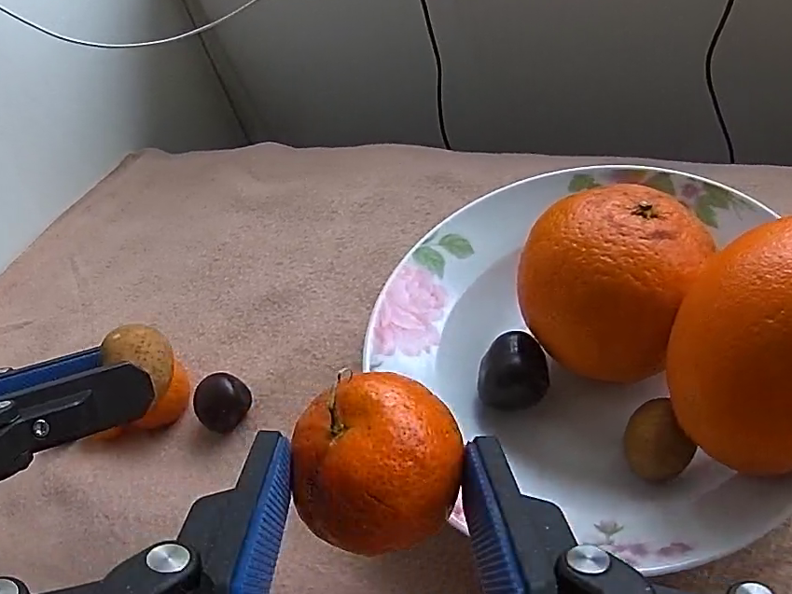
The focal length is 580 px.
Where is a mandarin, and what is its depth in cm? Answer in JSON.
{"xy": [377, 462], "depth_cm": 10.9}
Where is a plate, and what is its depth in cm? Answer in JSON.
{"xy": [414, 295], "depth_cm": 22.8}
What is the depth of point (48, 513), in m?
0.233
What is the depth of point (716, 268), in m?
0.135
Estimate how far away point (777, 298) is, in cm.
11.2
